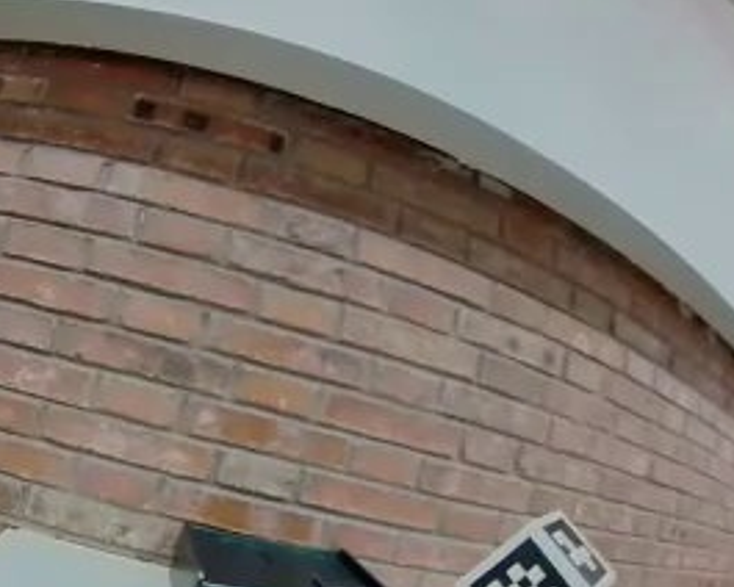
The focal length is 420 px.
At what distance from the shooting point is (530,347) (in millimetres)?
752

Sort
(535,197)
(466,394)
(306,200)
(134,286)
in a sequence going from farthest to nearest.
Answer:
(535,197), (466,394), (306,200), (134,286)

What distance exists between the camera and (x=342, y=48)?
0.522m

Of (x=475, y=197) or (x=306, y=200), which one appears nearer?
(x=306, y=200)

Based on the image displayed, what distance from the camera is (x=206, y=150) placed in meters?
0.572

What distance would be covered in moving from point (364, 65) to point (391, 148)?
0.179m

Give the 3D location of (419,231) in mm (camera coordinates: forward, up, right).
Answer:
(690, 95, 81)

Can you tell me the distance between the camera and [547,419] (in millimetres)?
751

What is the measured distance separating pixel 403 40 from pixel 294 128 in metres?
0.194

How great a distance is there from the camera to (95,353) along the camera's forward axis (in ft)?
1.496

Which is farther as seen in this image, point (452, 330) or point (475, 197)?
point (475, 197)

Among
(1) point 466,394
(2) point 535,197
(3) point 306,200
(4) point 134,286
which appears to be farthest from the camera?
(2) point 535,197

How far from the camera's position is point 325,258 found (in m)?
0.616

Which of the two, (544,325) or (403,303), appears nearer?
(403,303)

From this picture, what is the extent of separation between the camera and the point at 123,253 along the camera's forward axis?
49.6 cm

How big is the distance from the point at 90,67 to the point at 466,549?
96.6 cm

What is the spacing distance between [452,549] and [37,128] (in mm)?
916

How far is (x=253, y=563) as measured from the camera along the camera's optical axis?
417 mm

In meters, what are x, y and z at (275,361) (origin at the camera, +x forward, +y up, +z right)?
(0.558, -0.090, -0.120)

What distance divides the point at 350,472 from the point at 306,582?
18.4cm

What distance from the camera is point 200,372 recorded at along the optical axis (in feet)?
1.679

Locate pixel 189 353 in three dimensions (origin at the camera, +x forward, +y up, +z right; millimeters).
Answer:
(510, -73, -226)

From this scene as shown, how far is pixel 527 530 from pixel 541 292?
58.1cm
